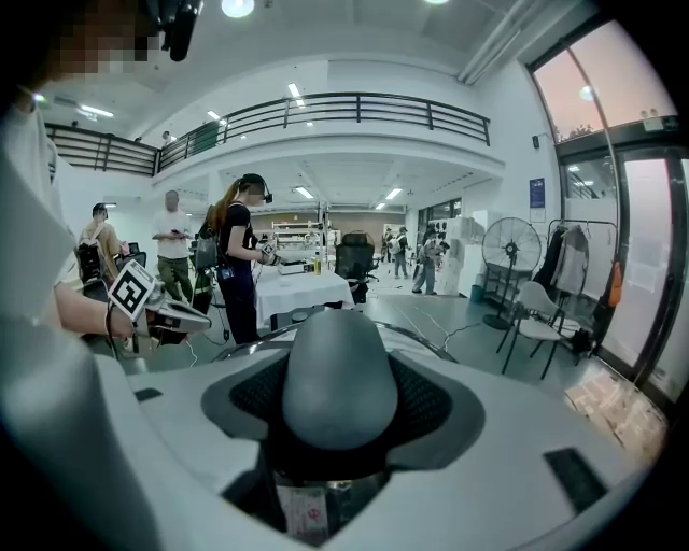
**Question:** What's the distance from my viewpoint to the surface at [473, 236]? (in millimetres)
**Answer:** 2717 millimetres

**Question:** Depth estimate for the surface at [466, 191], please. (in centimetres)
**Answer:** 314.9 centimetres

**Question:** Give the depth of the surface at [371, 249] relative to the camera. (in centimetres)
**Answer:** 191.1 centimetres

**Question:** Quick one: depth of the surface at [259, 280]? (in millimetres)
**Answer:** 1229 millimetres

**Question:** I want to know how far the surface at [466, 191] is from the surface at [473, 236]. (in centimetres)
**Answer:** 138.8 centimetres

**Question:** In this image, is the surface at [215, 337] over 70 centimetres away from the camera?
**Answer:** Yes

